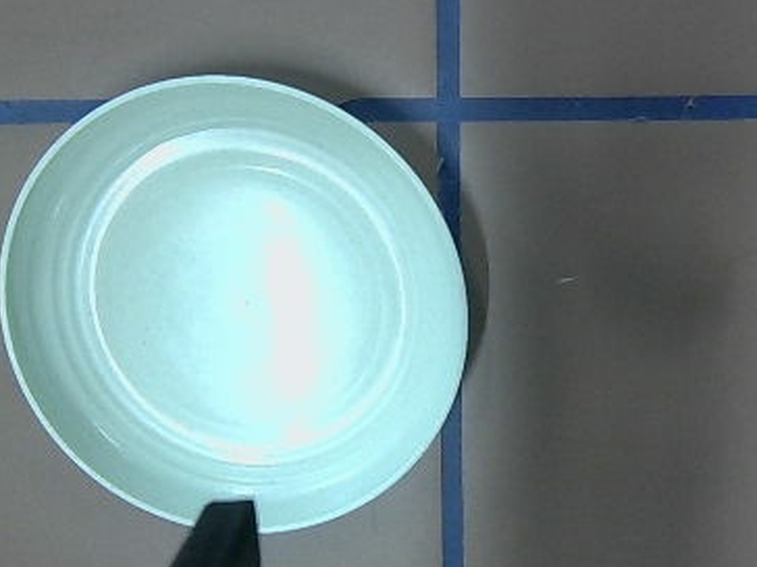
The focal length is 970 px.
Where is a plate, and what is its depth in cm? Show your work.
Position in the image: (233, 295)
Opposite edges: (1, 304), (464, 304)
Apparent size = 464 - 1 = 463 px
Physical size ≈ 19.5 cm
Distance = focal length * physical size / apparent size = 970 * 19.5 / 463 = 40.9 cm
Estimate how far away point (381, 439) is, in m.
0.425
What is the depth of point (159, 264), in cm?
41.8
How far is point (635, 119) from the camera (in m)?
0.402
